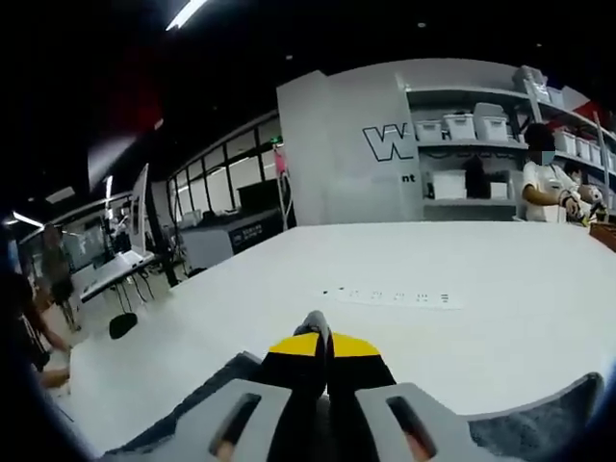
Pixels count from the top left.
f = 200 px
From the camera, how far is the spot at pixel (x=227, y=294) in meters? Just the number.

0.44

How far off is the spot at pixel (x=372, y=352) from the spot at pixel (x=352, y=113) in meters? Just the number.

2.72

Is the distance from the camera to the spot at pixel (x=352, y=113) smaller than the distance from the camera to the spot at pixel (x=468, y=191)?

no

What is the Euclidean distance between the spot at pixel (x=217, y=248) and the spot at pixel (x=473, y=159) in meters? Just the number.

3.03

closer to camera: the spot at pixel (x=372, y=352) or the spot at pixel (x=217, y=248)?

spot at pixel (x=372, y=352)

